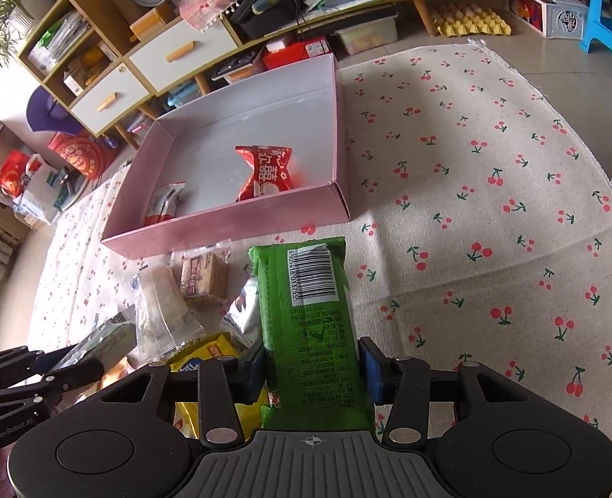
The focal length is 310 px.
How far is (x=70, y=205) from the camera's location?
4.545 ft

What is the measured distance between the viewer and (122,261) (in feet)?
1.05

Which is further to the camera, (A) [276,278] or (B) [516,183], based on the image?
(B) [516,183]

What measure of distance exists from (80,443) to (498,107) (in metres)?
0.33

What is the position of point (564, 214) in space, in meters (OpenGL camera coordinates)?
(0.179, 0.028, -0.161)

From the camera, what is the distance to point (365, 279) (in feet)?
0.67

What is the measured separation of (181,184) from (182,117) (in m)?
0.12

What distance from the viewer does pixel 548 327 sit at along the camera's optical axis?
0.463 feet

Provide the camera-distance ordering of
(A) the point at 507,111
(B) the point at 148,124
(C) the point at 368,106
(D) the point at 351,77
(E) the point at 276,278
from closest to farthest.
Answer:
1. (E) the point at 276,278
2. (A) the point at 507,111
3. (C) the point at 368,106
4. (D) the point at 351,77
5. (B) the point at 148,124

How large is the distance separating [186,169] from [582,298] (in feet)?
1.31

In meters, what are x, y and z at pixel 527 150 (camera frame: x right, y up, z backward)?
(0.175, 0.082, -0.194)

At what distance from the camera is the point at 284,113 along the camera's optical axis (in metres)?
0.33

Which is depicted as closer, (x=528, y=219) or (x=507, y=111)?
(x=528, y=219)

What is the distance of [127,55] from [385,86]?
3.405ft

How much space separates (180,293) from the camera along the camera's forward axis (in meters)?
0.24

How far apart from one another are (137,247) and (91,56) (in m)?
1.26

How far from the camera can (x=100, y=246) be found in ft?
1.19

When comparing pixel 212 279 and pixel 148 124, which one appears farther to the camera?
pixel 148 124

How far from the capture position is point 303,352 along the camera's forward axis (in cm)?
11.6

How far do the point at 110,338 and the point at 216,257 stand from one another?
109mm

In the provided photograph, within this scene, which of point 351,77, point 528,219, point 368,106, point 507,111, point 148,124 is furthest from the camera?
point 148,124

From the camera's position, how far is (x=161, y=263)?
28.8cm

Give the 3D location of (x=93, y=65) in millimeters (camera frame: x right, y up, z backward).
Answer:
(-905, 798, -924)
